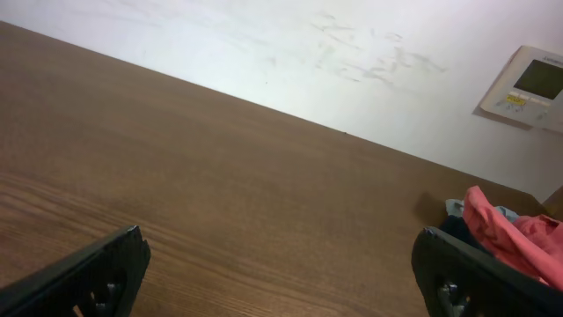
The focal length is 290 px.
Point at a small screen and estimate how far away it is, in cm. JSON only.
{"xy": [534, 86], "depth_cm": 53.2}
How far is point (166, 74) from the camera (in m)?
0.62
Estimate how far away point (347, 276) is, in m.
0.31
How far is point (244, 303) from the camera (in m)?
0.25
